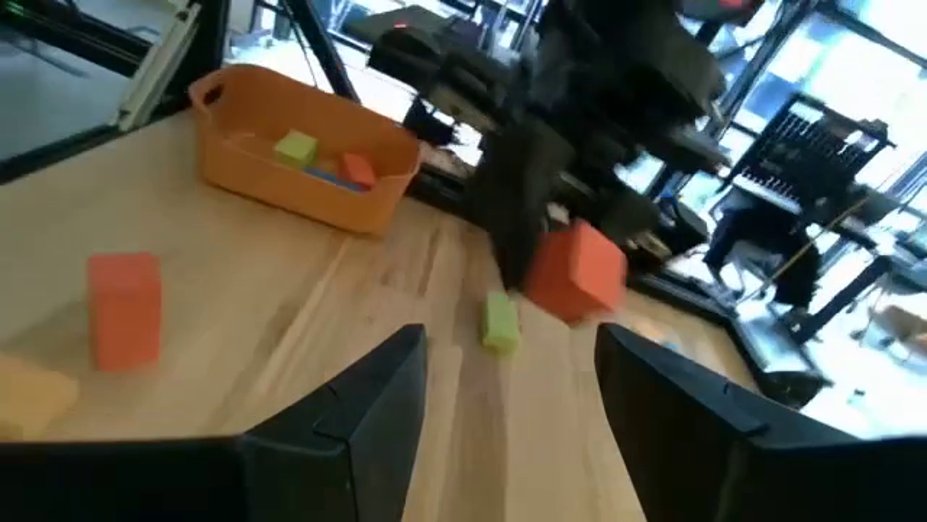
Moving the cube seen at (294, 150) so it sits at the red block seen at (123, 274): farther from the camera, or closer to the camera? Closer.
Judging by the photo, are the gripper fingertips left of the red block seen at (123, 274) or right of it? Right.
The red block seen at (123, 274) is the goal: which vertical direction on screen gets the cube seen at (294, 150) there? Down.
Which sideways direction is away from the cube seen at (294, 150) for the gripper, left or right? Right.
